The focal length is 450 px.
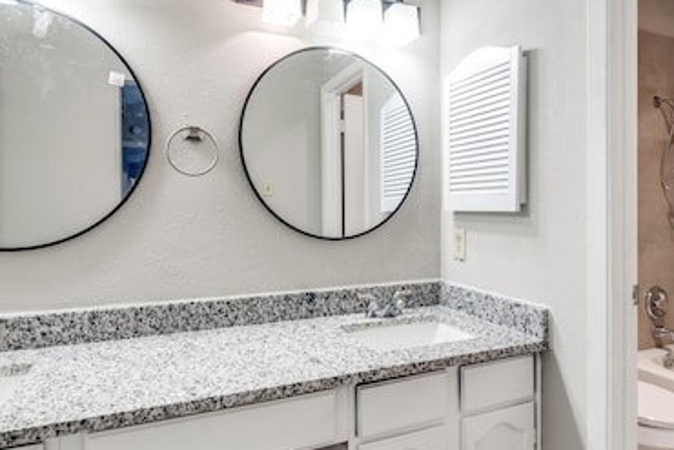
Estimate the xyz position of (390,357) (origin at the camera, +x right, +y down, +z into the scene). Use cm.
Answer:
(15, 37, 127)

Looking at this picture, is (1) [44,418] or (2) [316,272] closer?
(1) [44,418]

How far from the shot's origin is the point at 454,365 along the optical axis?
1310 millimetres

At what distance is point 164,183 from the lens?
150cm

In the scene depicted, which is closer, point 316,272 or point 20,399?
point 20,399

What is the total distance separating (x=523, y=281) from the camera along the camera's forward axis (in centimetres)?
152

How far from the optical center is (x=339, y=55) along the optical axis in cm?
171

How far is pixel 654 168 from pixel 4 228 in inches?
119

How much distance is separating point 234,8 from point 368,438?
145cm

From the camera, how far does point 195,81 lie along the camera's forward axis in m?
1.52

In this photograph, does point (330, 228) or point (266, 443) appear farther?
point (330, 228)

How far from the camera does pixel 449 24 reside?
1.83 m

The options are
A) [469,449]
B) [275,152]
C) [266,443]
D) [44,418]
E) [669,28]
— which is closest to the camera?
[44,418]

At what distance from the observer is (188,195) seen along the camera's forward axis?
153 cm

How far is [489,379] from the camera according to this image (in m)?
1.38

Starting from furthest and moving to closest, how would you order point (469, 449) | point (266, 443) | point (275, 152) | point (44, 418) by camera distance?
point (275, 152) > point (469, 449) > point (266, 443) > point (44, 418)

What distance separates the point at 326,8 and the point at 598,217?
3.76 feet

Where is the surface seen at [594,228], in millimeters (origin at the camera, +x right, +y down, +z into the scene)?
(727, 8, 1243)

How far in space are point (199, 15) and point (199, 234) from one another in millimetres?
748

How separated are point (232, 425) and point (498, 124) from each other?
1.23 m

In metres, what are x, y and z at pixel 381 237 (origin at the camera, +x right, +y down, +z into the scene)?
(0.19, 0.05, 1.83)

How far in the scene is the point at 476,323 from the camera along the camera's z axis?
5.42ft

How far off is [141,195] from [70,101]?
0.35 metres
